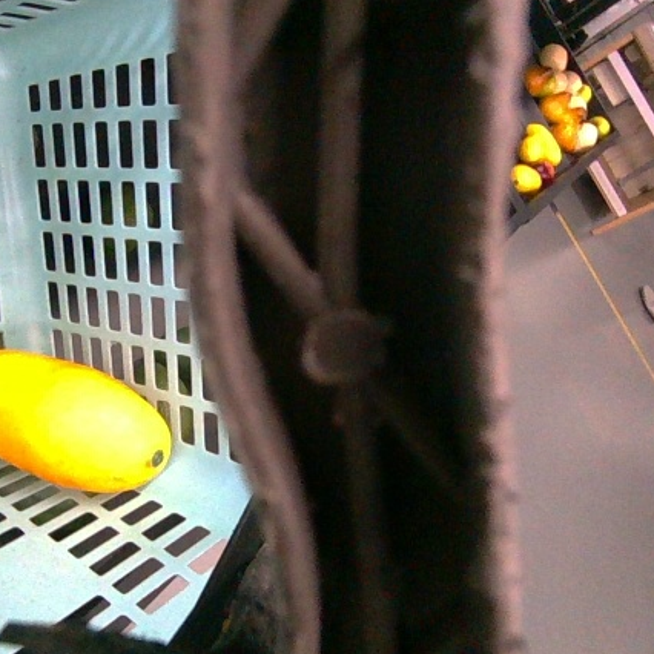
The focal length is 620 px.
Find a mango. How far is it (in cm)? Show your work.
Location: (54, 419)
Opposite edges: (29, 473), (77, 364)
Apparent size = sqrt((77 - 29)**2 + (473 - 364)**2) = 119 px
True size ~ 5.6 cm
Distance from the camera = focal length * true size / apparent size = 620 * 5.6 / 119 = 29.2 cm
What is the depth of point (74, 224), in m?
0.299
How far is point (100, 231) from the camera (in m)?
0.289
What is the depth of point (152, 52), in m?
0.248
